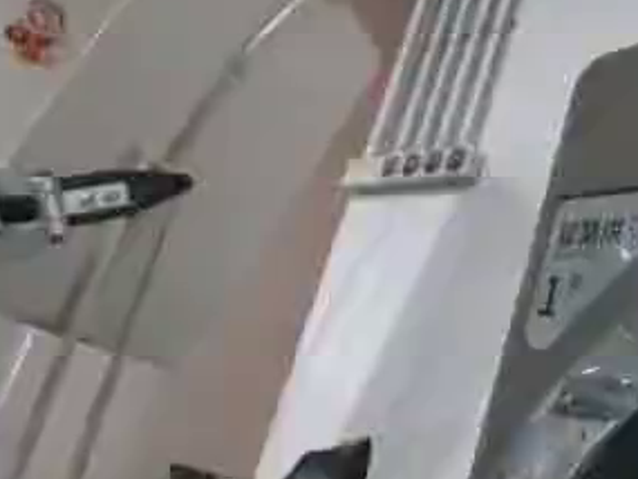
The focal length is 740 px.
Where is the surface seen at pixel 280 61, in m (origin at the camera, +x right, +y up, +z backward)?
(-0.075, 0.403, -1.774)

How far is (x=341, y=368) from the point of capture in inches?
84.97

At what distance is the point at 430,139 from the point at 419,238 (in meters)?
0.34

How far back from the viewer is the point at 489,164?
201.0cm

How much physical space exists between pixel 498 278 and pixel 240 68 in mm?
764

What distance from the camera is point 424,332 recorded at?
192.7 centimetres

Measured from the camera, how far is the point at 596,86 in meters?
0.61

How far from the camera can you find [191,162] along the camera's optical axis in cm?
173.9

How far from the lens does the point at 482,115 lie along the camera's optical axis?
2138mm

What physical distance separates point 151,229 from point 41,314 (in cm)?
27.7

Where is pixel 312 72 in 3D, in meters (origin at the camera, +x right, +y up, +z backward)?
(-0.006, 0.396, -1.840)

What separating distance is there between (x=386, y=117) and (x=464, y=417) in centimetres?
122.7

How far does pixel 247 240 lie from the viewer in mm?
1925

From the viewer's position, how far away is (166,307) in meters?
1.86

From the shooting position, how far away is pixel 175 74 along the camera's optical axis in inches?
64.29

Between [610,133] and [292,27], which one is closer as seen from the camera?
[610,133]

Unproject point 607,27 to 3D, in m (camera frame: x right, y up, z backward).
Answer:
(0.752, 0.557, -1.858)

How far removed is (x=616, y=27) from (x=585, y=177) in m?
1.45

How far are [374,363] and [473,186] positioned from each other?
0.56 meters

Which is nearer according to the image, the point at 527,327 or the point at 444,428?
the point at 527,327
